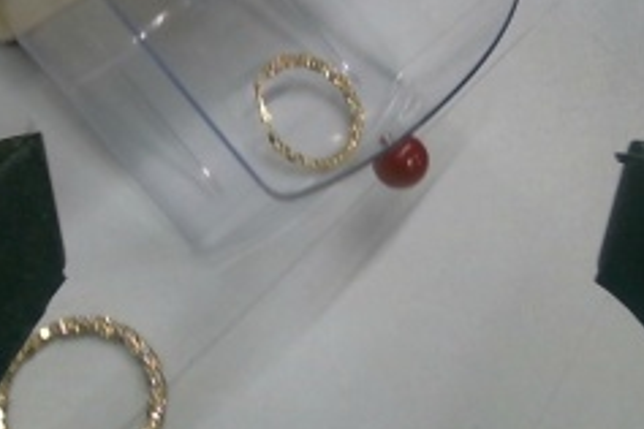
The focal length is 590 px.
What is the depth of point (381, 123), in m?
0.23
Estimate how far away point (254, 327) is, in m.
0.18
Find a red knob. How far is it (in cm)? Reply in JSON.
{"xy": [400, 158], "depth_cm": 17.9}
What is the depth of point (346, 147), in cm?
21.8
